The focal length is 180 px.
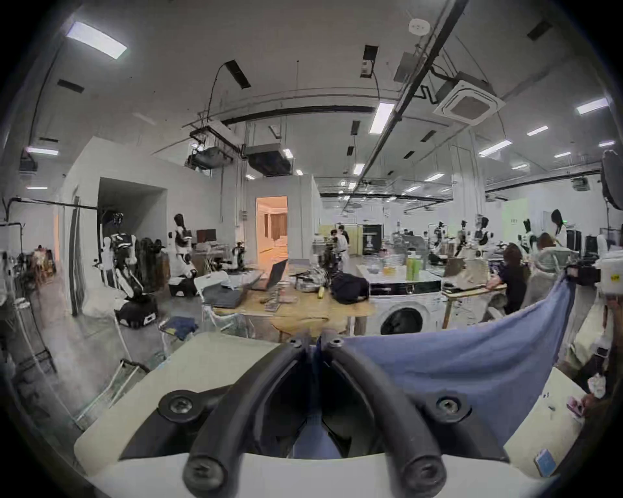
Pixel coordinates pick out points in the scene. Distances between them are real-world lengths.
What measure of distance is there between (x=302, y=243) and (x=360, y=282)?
16.486 ft

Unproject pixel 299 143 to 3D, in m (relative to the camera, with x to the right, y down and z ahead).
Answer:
(-0.527, -4.465, 6.965)

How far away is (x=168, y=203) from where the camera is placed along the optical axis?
3546 millimetres

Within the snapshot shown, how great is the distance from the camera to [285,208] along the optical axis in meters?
6.361

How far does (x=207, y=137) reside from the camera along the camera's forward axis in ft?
13.281

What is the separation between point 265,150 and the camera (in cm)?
440.0

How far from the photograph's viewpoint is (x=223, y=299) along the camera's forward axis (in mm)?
1099

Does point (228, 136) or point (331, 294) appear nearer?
point (331, 294)

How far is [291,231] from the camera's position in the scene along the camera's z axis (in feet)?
20.039

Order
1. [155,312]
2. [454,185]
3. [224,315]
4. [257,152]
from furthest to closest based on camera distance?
1. [454,185]
2. [257,152]
3. [155,312]
4. [224,315]

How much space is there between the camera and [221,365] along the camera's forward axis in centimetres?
69.1

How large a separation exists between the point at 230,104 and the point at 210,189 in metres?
2.713

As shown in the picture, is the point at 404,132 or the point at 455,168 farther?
the point at 404,132

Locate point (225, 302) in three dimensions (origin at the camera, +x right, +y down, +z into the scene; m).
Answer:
(-0.536, 0.328, 1.041)

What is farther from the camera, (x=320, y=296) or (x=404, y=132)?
(x=404, y=132)

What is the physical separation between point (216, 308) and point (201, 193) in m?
5.057

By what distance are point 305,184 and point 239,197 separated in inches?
88.27

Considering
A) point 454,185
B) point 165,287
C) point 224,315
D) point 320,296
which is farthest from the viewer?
point 454,185

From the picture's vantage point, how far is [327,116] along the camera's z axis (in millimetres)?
5266

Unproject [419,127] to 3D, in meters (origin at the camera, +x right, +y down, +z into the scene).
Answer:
(4.041, -4.609, 5.179)

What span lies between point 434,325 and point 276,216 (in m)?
6.004

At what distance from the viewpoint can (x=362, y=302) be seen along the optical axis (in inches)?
44.42

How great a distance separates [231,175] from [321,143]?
13.149ft
